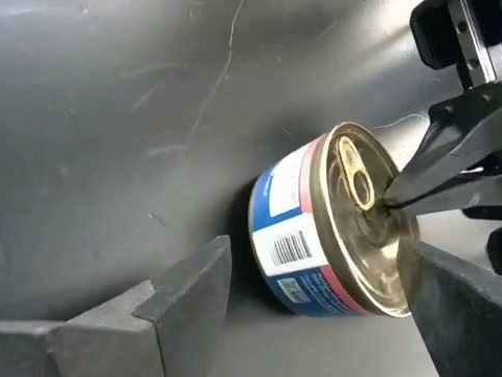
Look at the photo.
To face the can seen at 324,225 head-on, the hand should translate 0.4 cm right and 0.2 cm up.
For the fingertips to be even with the can seen at 324,225, the arm must advance 1.4 cm.
